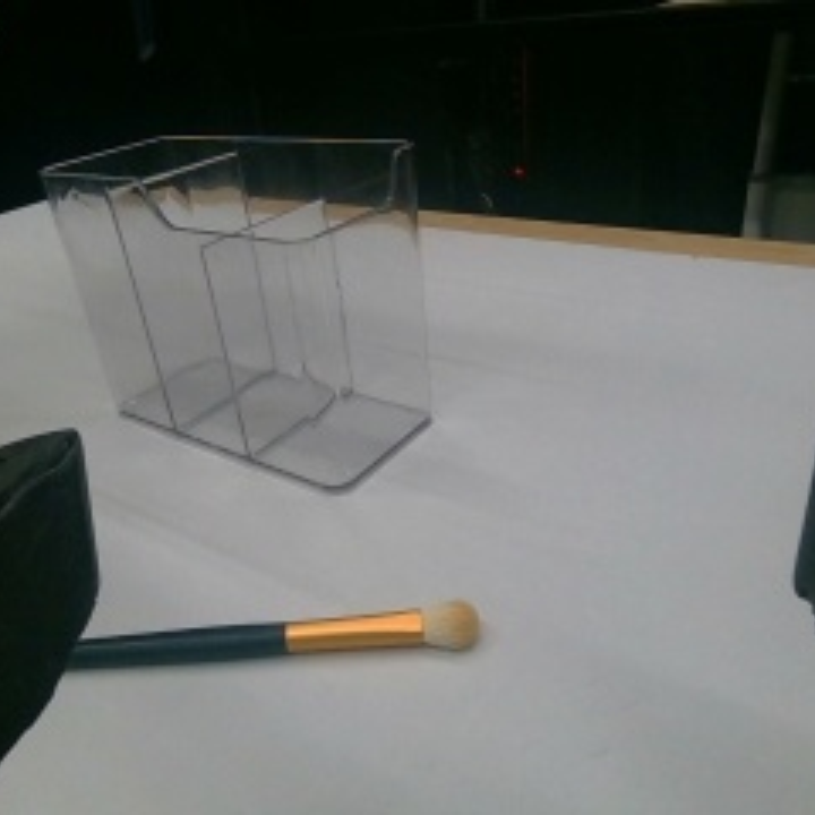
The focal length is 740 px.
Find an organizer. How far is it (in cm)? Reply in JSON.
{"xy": [239, 239], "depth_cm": 21.3}
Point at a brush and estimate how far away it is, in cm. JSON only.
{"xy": [439, 626], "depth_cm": 18.1}
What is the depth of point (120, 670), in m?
0.189
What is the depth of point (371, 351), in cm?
23.9
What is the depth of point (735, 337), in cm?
31.4
